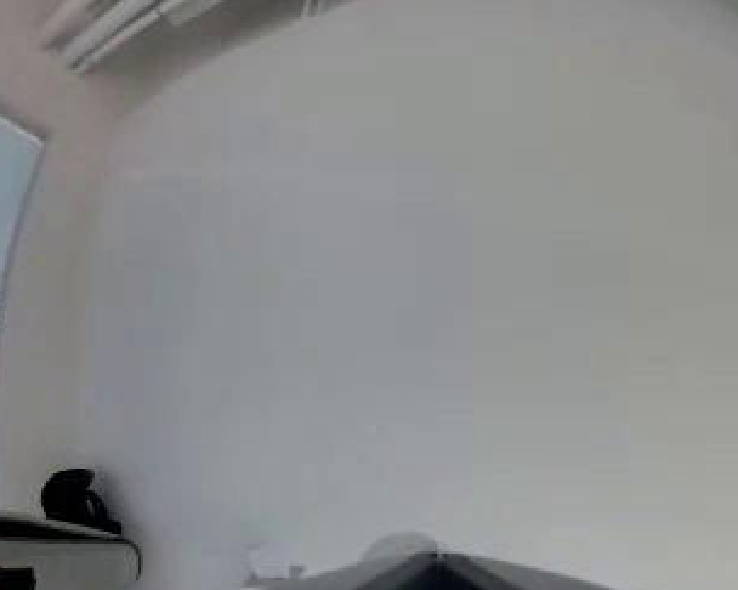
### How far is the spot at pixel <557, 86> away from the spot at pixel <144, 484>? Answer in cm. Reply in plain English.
Around 153.1 centimetres, point to point.

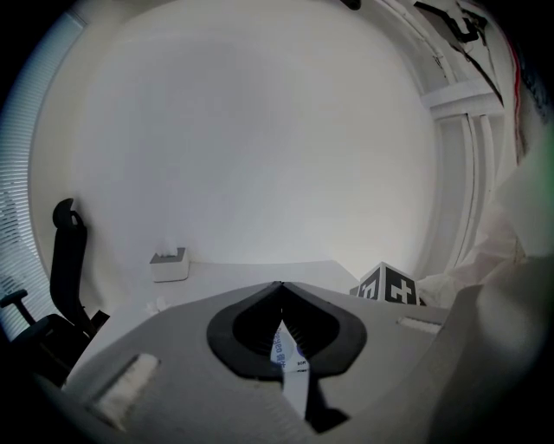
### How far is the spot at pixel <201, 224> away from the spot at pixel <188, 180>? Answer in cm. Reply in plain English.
Around 16.3 centimetres, point to point.

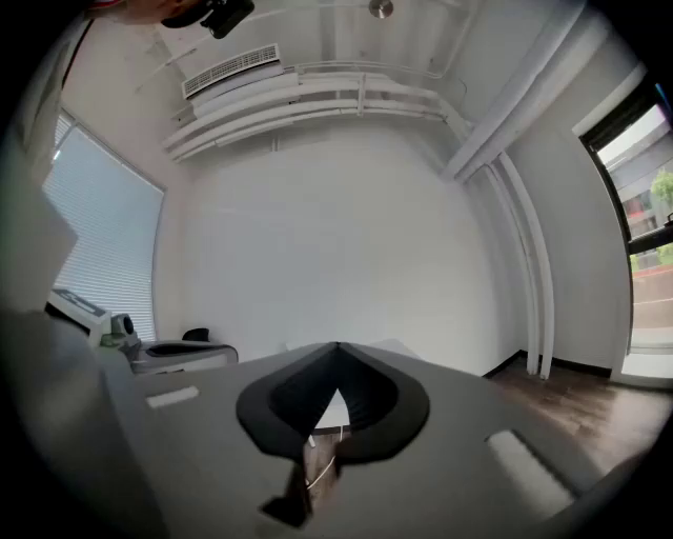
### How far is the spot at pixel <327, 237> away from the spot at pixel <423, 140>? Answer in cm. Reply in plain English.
Around 161.6 centimetres, point to point.

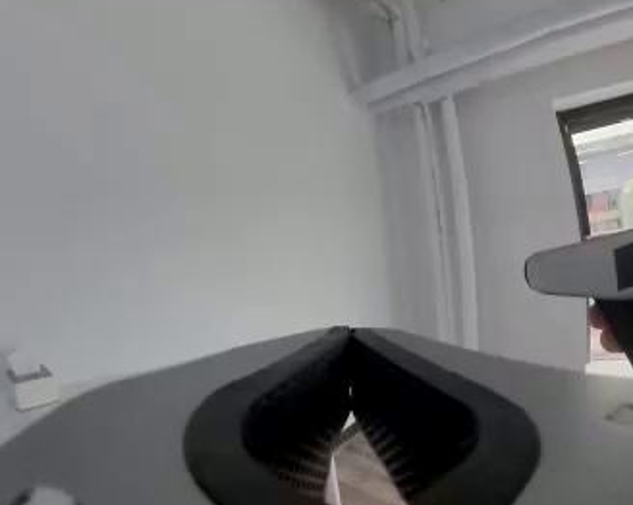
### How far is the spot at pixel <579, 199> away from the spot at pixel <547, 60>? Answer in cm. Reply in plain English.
Around 84.4 centimetres, point to point.

